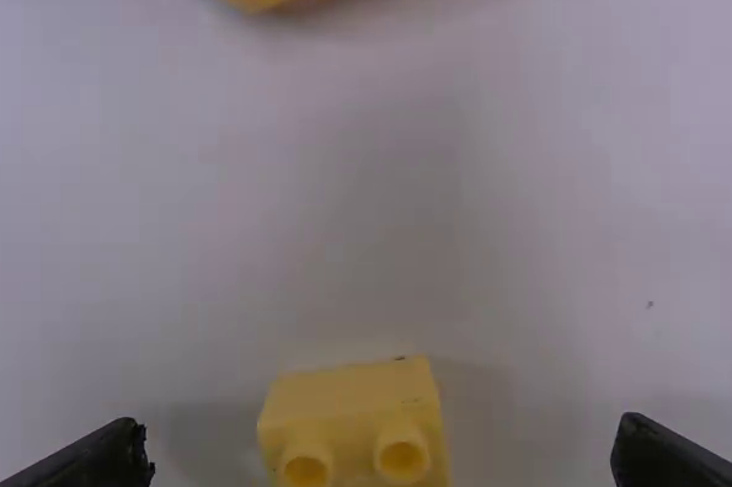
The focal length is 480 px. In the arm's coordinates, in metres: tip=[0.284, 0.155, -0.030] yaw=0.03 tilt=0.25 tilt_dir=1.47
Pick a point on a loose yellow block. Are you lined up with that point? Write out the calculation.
Loose yellow block: pixel (350, 397)
Going straight down, the gripper lands at: (380, 444)
Error right in the image ≈ -0.006 m
Error up in the image ≈ 0.014 m
Image right, in the arm's axes = (cos(yaw), sin(yaw)) = (cos(0.03), sin(0.03)) = (1.000, 0.030)
Image up, in the arm's axes = (-sin(yaw), cos(yaw)) = (-0.030, 1.000)
Move = error right × image right + error up × image up = -0.006 × (1.000, 0.030) + 0.014 × (-0.030, 1.000) = (-0.006, 0.014) m
Target = tip + move = (0.284, 0.155) + (-0.006, 0.014) = (0.278, 0.169) m
Distance to move = √((-0.006)² + 0.014²) = 0.015 m
Lined up (within 0.02 m)? 0.015 < 0.02, so yes
